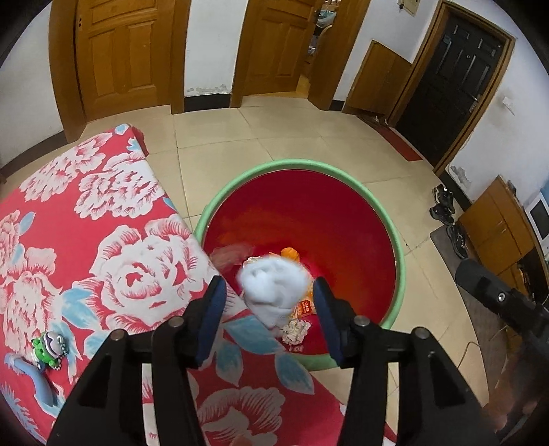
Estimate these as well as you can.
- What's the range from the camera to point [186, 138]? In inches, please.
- approximately 44.1 inches
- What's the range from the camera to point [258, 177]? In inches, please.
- approximately 10.5 inches
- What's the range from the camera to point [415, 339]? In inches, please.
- approximately 2.4 inches
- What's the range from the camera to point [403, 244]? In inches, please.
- approximately 38.5 inches
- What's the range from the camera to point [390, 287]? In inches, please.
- approximately 8.3 inches
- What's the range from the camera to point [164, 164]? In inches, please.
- approximately 38.1 inches
